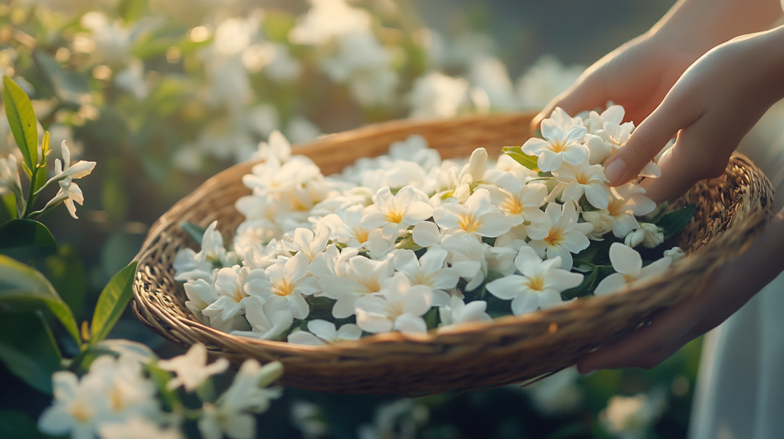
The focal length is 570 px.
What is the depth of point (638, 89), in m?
0.446
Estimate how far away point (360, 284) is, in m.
0.319
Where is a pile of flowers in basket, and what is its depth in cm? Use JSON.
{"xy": [429, 239], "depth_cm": 33.3}
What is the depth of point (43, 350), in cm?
28.0
